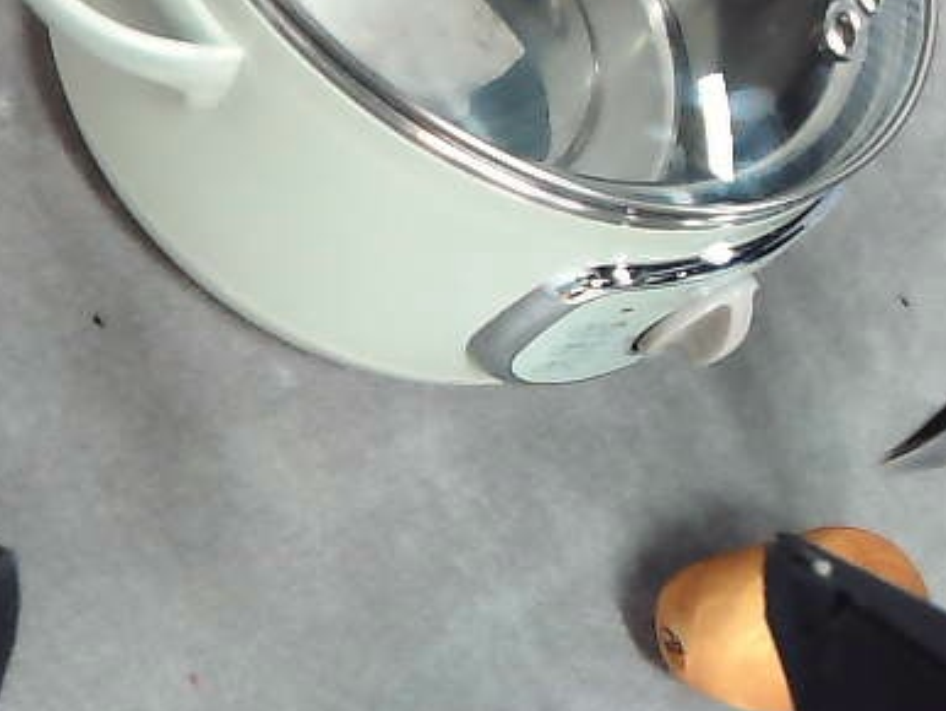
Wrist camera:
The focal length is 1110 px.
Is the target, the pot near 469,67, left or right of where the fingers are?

Right

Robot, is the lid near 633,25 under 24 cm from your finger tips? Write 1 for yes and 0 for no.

0

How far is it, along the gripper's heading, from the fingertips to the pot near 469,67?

320 mm

